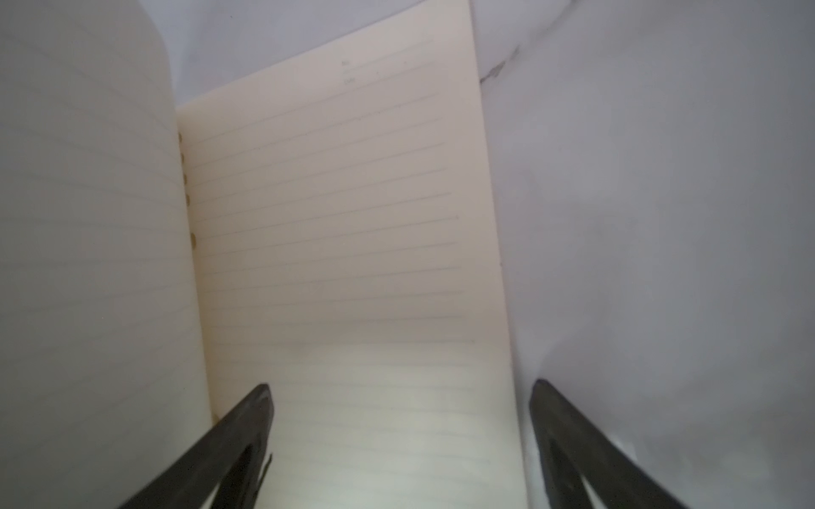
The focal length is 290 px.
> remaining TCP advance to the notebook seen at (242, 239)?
The remaining forward travel before the fingers are even with the notebook seen at (242, 239) is 49 mm.
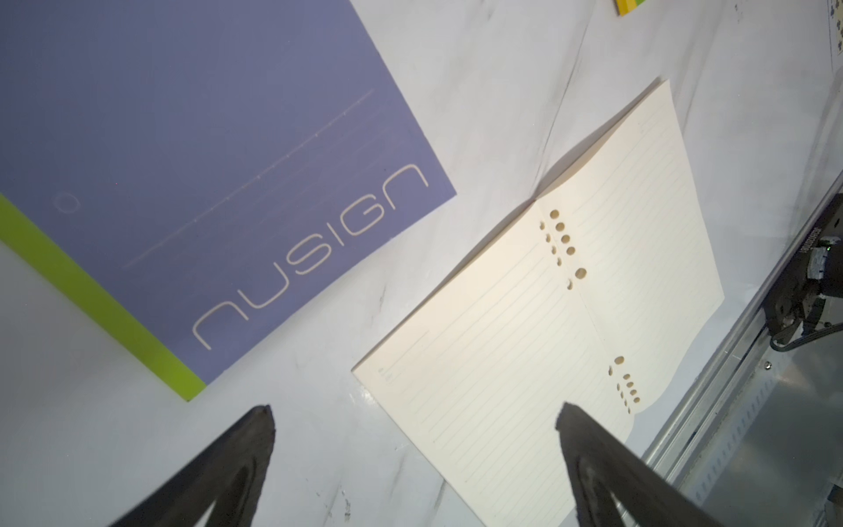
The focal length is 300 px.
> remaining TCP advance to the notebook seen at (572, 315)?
The remaining forward travel before the fingers are even with the notebook seen at (572, 315) is 109 mm.
